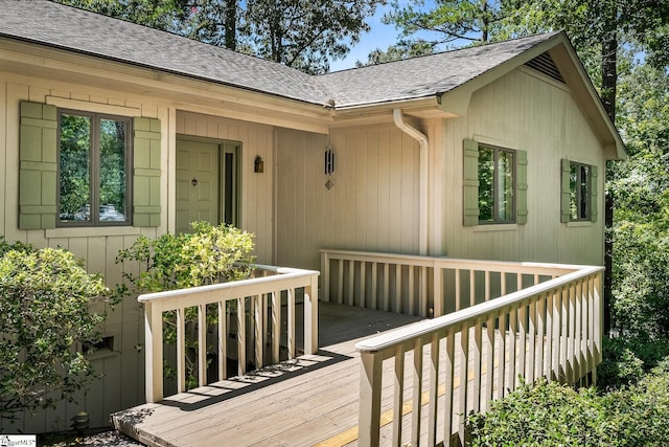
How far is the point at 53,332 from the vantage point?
3736mm

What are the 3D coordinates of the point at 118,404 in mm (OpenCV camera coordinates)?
(-2223, 1862, 5586)

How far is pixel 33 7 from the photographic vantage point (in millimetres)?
5969

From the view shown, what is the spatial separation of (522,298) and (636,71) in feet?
82.6

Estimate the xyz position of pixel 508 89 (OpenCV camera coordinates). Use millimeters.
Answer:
(2615, -2010, 8148)

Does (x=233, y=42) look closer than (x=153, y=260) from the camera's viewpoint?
No

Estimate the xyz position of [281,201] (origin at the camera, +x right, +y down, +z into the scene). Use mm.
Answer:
(-798, -332, 8195)

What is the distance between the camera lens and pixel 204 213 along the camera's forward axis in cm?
739

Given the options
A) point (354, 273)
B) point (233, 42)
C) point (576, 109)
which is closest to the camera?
point (354, 273)

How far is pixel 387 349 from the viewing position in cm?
264

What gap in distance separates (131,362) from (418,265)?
341 centimetres

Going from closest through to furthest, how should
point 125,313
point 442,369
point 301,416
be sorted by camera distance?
1. point 301,416
2. point 442,369
3. point 125,313

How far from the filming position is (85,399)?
5.29m

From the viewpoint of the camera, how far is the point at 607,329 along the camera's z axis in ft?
47.3

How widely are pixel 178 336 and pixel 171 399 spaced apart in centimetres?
44

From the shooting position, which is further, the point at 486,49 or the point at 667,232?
the point at 667,232

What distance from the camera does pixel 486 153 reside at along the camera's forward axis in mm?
7836

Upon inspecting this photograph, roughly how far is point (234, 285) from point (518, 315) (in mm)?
2192

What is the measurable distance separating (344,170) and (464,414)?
4756 millimetres

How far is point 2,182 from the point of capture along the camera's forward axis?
15.3 feet

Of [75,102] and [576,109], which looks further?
[576,109]

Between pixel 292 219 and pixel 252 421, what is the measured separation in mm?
4807

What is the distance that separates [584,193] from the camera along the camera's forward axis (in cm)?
1090
